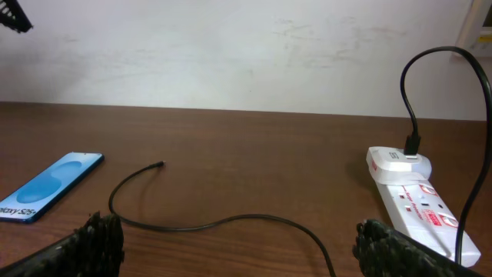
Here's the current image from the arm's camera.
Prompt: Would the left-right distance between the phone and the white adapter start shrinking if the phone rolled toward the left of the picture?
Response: no

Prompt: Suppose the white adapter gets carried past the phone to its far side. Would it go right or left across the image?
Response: left

